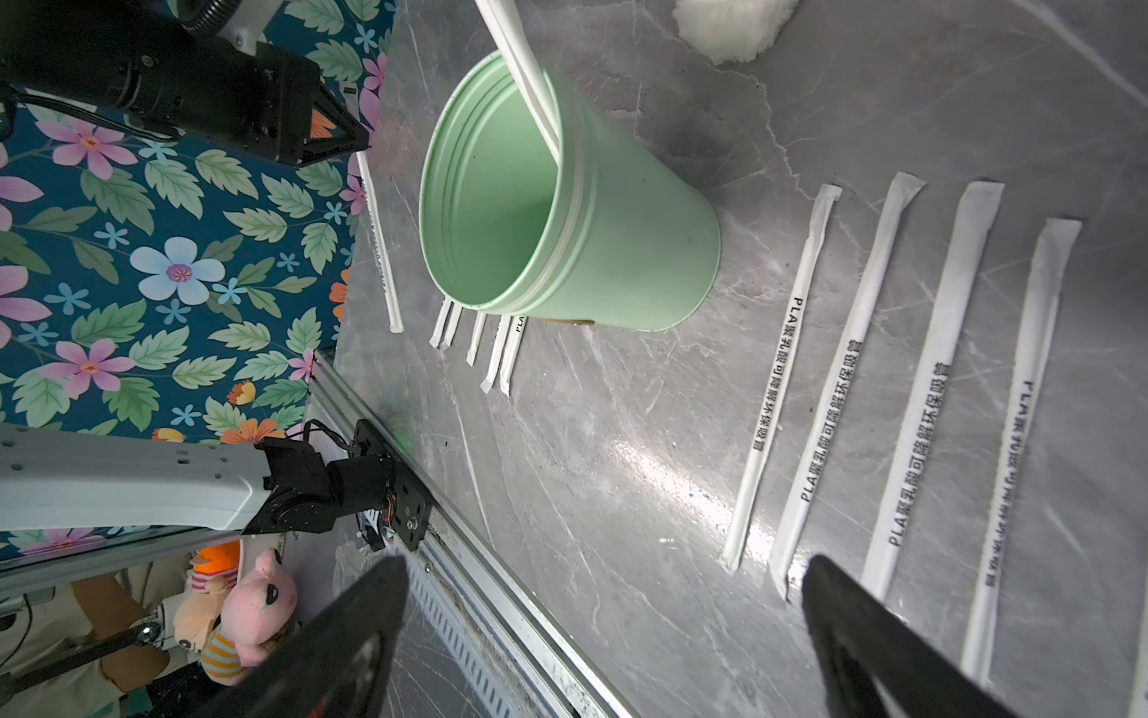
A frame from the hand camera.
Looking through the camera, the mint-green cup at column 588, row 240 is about 17 cm away.
